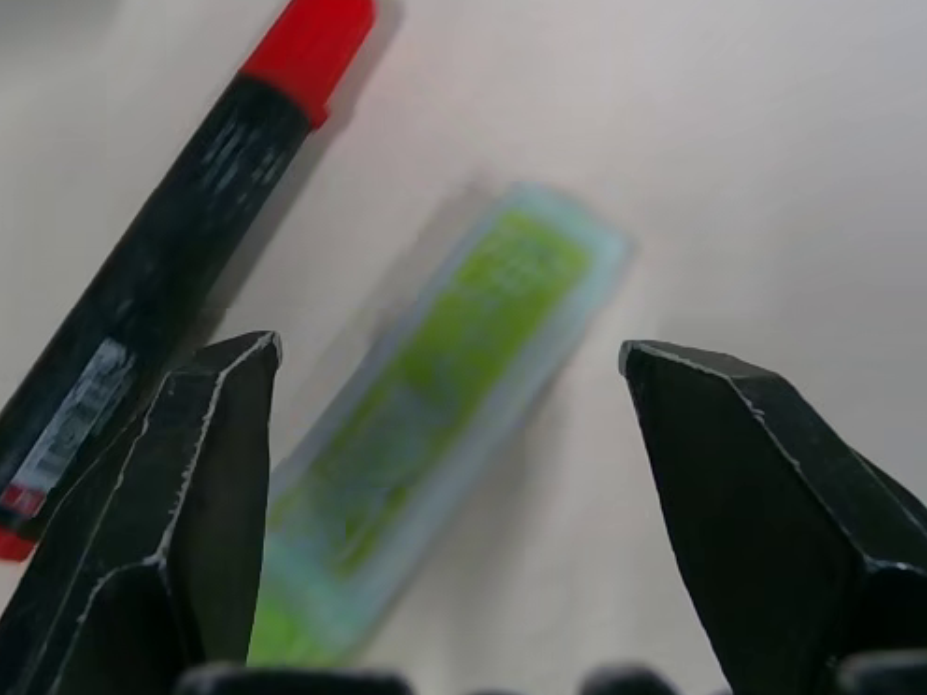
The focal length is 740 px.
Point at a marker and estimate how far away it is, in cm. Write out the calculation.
Location: (161, 281)
Endpoints: (124, 234), (206, 291)
Size in pixels = sqrt((206 - 124)^2 + (291 - 234)^2) = 100 px
Actual size ≈ 1.8 cm
Depth = focal length * actual size / size in pixels = 740 * 1.8 / 100 = 13.3 cm
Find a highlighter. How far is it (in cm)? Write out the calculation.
Location: (182, 241)
Endpoints: (124, 235), (206, 291)
Size in pixels = sqrt((206 - 124)^2 + (291 - 235)^2) = 99 px
Actual size ≈ 1.8 cm
Depth = focal length * actual size / size in pixels = 740 * 1.8 / 99 = 13.5 cm
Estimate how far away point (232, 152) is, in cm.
13.6
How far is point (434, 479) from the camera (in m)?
0.122
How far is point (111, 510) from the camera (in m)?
0.062
